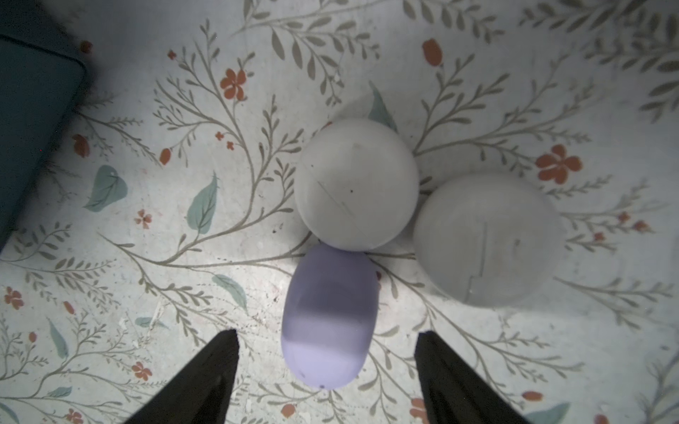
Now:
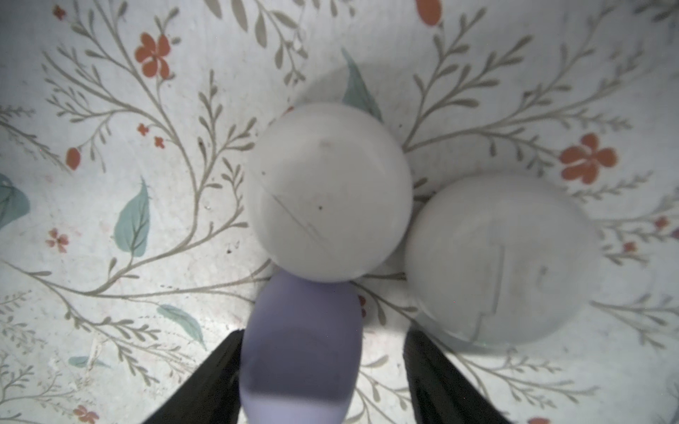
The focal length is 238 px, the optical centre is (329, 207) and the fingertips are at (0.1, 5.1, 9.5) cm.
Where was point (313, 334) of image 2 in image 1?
[343, 286]
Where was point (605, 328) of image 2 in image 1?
[584, 308]
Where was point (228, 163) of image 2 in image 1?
[280, 161]
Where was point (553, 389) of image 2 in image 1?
[543, 364]
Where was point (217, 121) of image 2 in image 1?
[274, 131]
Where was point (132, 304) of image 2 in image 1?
[193, 272]
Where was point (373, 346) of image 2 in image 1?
[386, 317]
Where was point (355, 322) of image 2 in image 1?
[374, 285]
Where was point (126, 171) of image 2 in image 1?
[203, 166]
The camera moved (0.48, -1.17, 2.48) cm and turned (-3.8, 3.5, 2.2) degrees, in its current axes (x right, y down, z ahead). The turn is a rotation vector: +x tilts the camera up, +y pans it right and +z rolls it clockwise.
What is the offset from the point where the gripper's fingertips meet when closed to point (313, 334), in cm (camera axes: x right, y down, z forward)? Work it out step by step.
Match in image 1: (343, 286)
Lens distortion: small
Corrected for the turn = (343, 286) rotated by (3.8, -3.5, -2.2) degrees = (331, 268)
Shift in y = 268 − 334 = -66 px
Pixels from centre = 268 − 207 = 61 px
Depth = (focal length × move down − pixels from centre × move ahead) ÷ shift = (238 × (-1.17) − 61 × 2.48) ÷ (-66) = (-278.46 − 151.28) ÷ (-66) = -429.74 ÷ (-66) = 6.5 cm
Right of the camera ≈ -0.4 cm
Down from the camera ≈ 3.2 cm
Offset = (right, down, depth) − fingertips = (-0.4, 3.2, 6.5) − (0.1, 5.1, 9.5) = (-0.5, -1.9, -3.0) cm
Between the fingers? no
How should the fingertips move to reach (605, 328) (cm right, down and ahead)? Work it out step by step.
Match in image 1: (584, 308)
Lens distortion: small
Corrected for the turn = (584, 308) rotated by (3.8, -3.5, -2.2) degrees = (552, 276)
Shift in x = 552 − 605 = -53 px
Pixels from centre = 552 − 329 = 223 px
Depth = (focal length × move right − pixels from centre × move ahead) ÷ shift = (238 × 0.48 − 223 × 2.48) ÷ (-53) = (114.24 − 553.04) ÷ (-53) = -438.8 ÷ (-53) = 8.3 cm
Right of the camera ≈ 9.6 cm
Down from the camera ≈ 3.9 cm
Offset = (right, down, depth) − fingertips = (9.6, 3.9, 8.3) − (0.1, 5.1, 9.5) = (9.5, -1.2, -1.2) cm
Between the fingers? no
